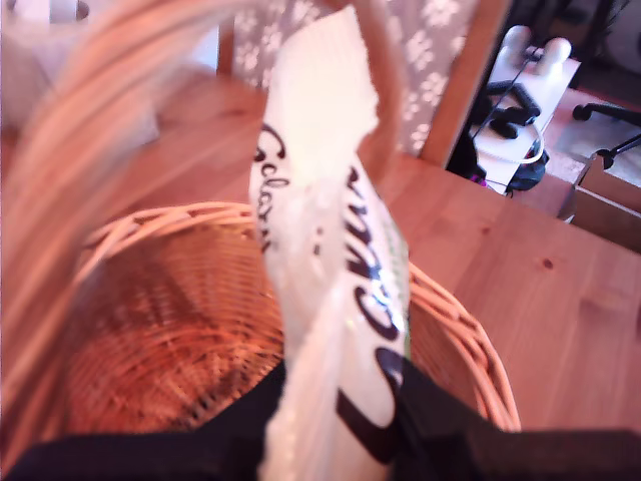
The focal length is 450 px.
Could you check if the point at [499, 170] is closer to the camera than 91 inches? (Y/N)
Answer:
Y.
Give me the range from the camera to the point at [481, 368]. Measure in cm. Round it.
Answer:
About 19 centimetres.
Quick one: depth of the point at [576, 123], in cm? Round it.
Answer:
About 218 centimetres.
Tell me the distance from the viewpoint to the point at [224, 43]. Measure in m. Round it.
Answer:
About 0.59 metres.
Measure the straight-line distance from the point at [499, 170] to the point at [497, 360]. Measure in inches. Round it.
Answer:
About 41 inches.
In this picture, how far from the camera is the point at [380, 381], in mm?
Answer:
About 81 millimetres.
